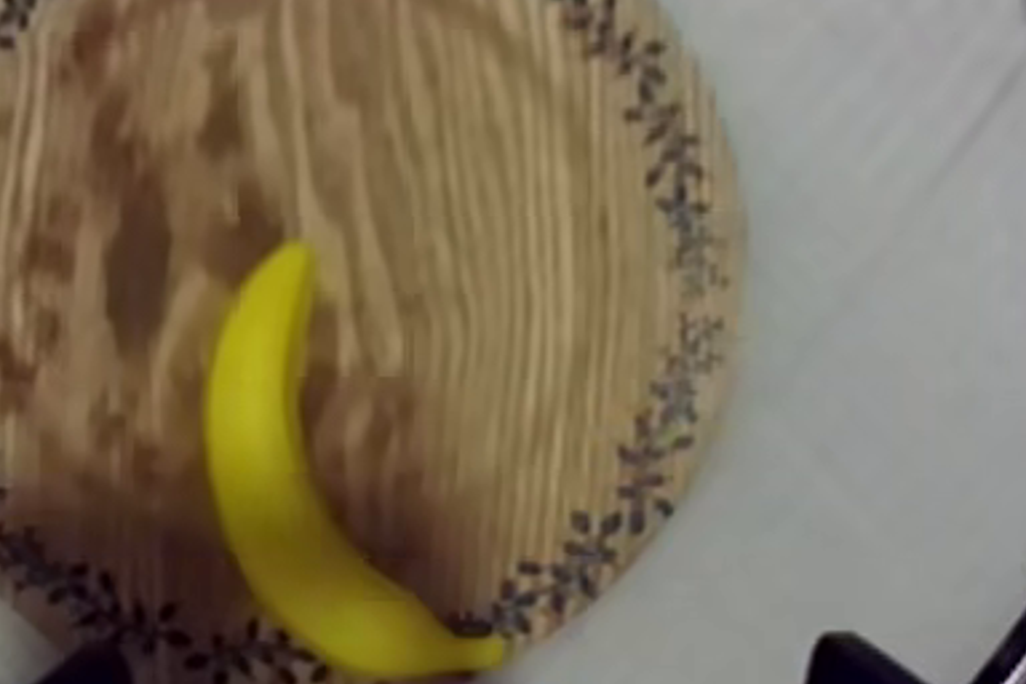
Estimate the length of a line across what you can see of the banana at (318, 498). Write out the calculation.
Real span ≈ 13.9 cm
Endpoints: (225, 313), (410, 680)
Apparent span = √((410 − 225)² + (680 − 313)²) = 411 px
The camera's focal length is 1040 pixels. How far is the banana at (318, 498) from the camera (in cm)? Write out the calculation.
Distance from the camera = focal length × real span / apparent span = 1040 × 13.9 / 411 = 35.2 cm
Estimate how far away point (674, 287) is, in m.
0.355
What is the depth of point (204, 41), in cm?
35.8
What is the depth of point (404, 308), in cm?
35.7
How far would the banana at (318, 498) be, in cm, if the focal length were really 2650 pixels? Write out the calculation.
Distance from the camera = focal length × real span / apparent span = 2650 × 13.9 / 411 = 89.6 cm
